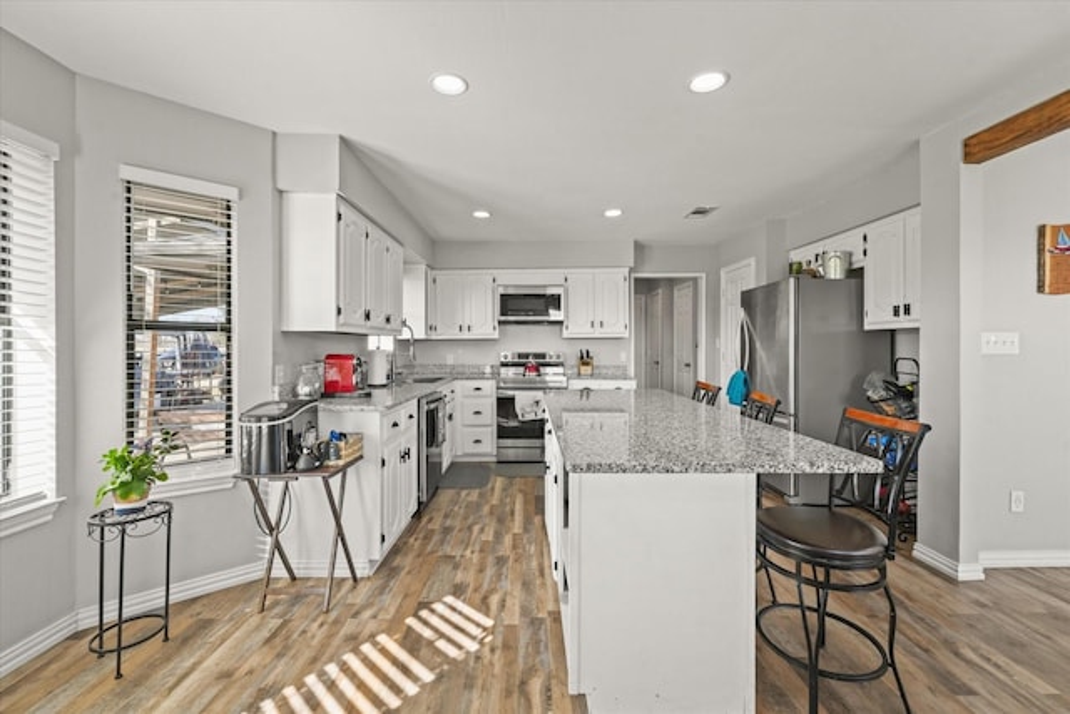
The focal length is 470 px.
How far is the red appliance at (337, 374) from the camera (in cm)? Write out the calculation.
Edge pixels: (339, 353), (339, 394)
Real size ≈ 26.5 cm
Size in pixels = 394 − 353 = 41 px
Depth = focal length × real size / size in pixels = 470 × 26.5 / 41 = 303.8 cm
